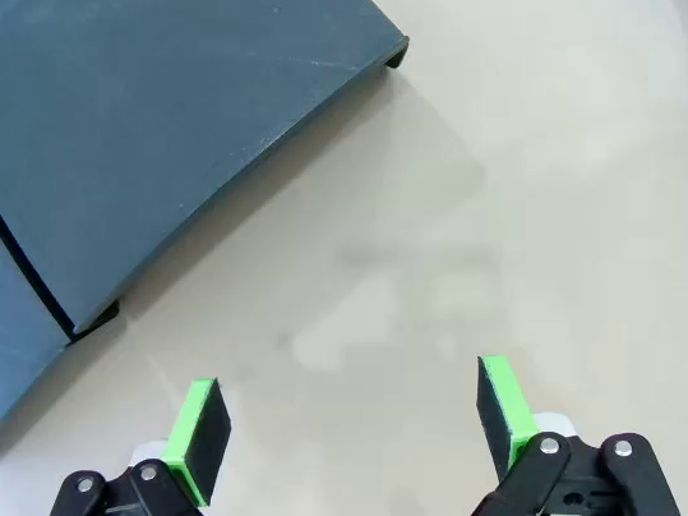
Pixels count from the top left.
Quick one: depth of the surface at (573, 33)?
About 237 millimetres
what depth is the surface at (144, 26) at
About 191 millimetres
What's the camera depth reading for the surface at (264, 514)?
About 246 millimetres
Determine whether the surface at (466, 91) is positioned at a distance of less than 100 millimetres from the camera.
No
